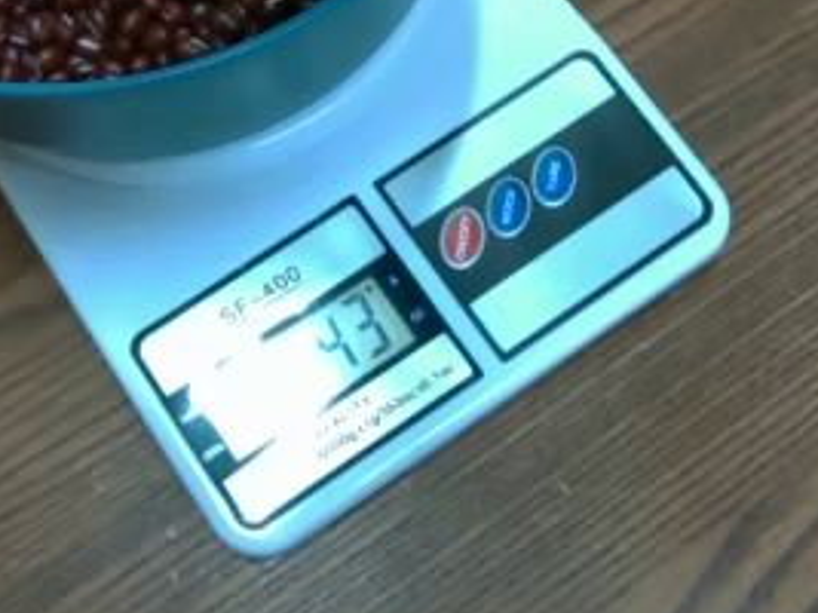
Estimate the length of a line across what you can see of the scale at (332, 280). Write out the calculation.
Actual size: about 15.3 cm
Edges: (107, 358), (601, 38)
Size in pixels = sqrt((601 - 107)^2 + (358 - 38)^2) = 589 px
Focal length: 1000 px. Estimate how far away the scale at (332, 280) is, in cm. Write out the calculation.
Distance = focal length * actual size / size in pixels = 1000 * 15.3 / 589 = 26.0 cm
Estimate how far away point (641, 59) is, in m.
0.28
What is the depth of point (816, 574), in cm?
23.6
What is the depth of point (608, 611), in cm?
23.6
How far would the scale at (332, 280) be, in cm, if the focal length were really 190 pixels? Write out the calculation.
Distance = focal length * actual size / size in pixels = 190 * 15.3 / 589 = 4.9 cm
